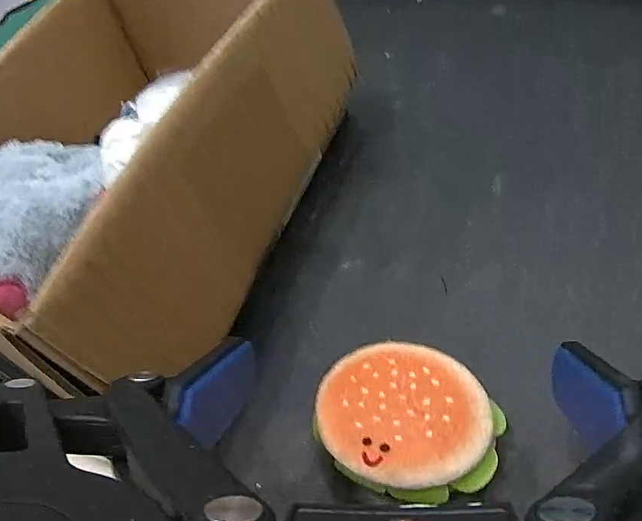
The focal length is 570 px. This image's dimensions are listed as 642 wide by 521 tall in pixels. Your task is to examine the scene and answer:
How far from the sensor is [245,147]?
20.0cm

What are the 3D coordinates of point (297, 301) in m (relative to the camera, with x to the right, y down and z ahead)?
(-0.010, 0.017, 0.234)

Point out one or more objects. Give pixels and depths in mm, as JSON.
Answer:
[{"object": "cardboard box", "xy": [203, 195], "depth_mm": 186}, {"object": "black tray", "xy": [576, 165], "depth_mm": 229}, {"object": "fluffy grey-blue plush", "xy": [20, 203], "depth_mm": 182}, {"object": "plush hamburger", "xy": [406, 416], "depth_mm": 166}]

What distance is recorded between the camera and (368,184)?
25.8 centimetres

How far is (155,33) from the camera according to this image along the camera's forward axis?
299 millimetres

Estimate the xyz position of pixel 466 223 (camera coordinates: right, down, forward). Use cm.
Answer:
(6.0, -1.5, 23.0)

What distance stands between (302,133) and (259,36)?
4.8cm

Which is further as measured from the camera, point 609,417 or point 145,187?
point 145,187

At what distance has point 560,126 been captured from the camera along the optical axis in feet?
0.799

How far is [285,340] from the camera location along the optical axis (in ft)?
0.737

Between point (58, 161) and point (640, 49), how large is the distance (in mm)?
287

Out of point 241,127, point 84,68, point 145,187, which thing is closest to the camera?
point 145,187

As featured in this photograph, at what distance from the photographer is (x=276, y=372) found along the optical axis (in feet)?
0.715

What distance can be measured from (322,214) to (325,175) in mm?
24

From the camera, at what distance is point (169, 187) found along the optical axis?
172 millimetres

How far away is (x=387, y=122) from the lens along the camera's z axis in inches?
10.92

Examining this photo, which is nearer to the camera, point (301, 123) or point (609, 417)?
point (609, 417)
